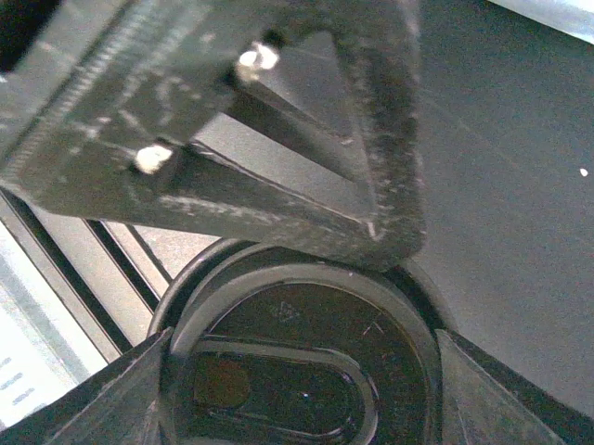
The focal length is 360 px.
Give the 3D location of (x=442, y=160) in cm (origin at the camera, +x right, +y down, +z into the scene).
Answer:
(8.3, -3.5, 20.2)

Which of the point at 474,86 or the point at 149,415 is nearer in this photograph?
the point at 149,415

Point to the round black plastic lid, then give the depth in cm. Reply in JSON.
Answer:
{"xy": [297, 362], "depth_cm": 8.6}

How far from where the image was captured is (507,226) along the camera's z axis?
0.203 metres

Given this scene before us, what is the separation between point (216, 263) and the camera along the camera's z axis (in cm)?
9.6

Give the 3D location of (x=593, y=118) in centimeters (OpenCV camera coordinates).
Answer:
(16.6, -5.9, 19.9)

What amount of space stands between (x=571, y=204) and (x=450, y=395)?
0.585 ft

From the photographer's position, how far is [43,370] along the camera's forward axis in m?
0.209

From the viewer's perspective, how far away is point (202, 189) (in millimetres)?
67

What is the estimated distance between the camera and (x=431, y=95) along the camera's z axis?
0.200 m

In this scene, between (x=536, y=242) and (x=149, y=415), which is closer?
(x=149, y=415)

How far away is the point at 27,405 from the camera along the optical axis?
0.209 m

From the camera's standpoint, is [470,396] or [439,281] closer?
[470,396]

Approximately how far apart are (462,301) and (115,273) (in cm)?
19.8

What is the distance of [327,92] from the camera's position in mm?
200

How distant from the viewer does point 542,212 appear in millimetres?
202

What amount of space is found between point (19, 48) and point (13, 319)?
220mm

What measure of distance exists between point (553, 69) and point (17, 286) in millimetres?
325
